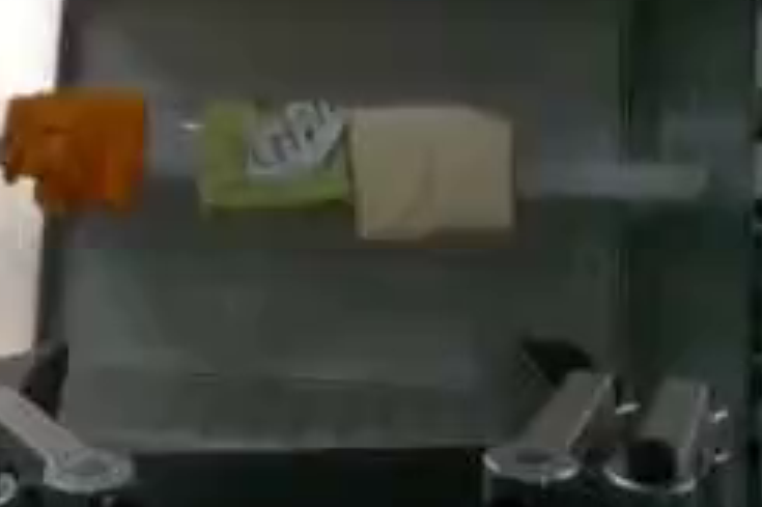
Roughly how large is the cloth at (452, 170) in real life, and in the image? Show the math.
Physical size ≈ 18.7 cm
Opposite edges: (356, 175), (511, 168)
Apparent size = sqrt((511 - 356)^2 + (175 - 168)^2) = 155 px
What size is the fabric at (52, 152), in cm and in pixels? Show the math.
Physical size ≈ 18.3 cm
Opposite edges: (1, 152), (144, 152)
Apparent size = 144 - 1 = 143 px
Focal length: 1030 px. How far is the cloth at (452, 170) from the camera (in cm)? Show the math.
Distance from the camera = focal length * physical size / apparent size = 1030 * 18.7 / 155 = 124.3 cm
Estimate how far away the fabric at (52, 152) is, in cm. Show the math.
Distance from the camera = focal length * physical size / apparent size = 1030 * 18.3 / 143 = 131.8 cm
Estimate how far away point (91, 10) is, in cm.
172.4
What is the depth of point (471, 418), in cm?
143.9
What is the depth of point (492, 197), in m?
1.236
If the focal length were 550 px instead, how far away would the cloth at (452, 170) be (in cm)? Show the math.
Distance from the camera = focal length * physical size / apparent size = 550 * 18.7 / 155 = 66.4 cm
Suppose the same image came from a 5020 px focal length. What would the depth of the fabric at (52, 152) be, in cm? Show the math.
Distance from the camera = focal length * physical size / apparent size = 5020 * 18.3 / 143 = 642.4 cm
